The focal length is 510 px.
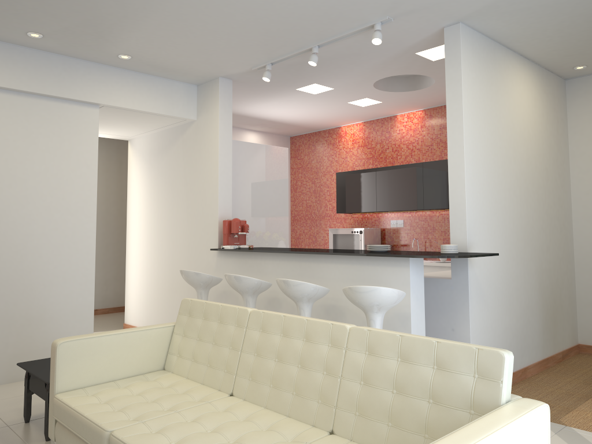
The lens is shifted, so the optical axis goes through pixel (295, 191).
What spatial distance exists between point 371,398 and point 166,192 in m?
4.94

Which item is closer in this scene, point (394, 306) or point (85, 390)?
point (85, 390)

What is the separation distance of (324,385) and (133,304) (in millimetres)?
5337

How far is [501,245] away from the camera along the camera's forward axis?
469cm

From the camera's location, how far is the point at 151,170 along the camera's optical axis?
7018 mm

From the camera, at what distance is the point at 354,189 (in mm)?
7964

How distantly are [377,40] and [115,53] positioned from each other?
2635 millimetres

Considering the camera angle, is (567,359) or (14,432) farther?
(567,359)

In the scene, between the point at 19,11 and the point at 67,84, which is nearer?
the point at 19,11

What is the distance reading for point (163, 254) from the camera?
666 centimetres

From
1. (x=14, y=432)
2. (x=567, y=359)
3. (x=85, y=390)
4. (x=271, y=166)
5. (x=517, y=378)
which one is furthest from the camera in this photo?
(x=271, y=166)

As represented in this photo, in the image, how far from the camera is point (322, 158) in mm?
8992

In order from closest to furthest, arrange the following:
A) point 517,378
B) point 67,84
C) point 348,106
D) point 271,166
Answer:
point 517,378 < point 67,84 < point 271,166 < point 348,106

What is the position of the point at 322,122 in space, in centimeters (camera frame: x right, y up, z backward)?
(44, 114, -847)

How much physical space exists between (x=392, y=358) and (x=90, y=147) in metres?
4.25

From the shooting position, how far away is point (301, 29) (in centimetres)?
458

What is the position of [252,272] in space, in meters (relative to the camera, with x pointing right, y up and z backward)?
(-0.45, -0.83, -5.32)

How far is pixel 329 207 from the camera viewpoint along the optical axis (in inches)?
347

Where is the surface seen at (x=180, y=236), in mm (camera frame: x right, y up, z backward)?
(-1438, -561, -6382)

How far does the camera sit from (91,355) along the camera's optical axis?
3192 millimetres

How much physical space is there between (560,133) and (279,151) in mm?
3378

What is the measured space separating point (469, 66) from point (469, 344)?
307 centimetres

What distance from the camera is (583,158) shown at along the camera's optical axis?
594 cm
